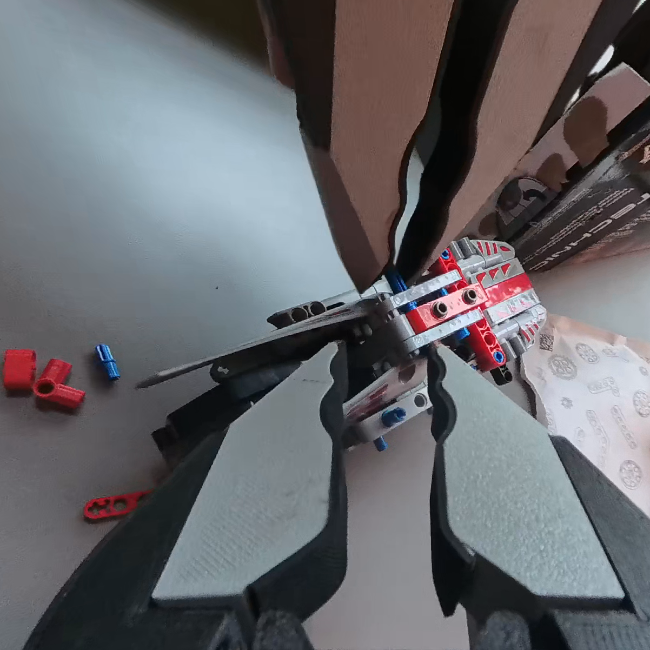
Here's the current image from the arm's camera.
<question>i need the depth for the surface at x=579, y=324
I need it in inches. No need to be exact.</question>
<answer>11 inches</answer>
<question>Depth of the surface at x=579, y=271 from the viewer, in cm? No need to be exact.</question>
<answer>31 centimeters</answer>
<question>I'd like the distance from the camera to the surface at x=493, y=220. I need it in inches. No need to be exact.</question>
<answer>9 inches</answer>
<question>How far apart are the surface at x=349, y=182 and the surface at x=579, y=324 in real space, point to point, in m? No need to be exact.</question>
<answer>0.24 meters</answer>
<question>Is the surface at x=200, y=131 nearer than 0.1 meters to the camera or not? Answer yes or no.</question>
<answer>No</answer>
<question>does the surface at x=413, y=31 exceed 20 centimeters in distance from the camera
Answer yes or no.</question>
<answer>No</answer>
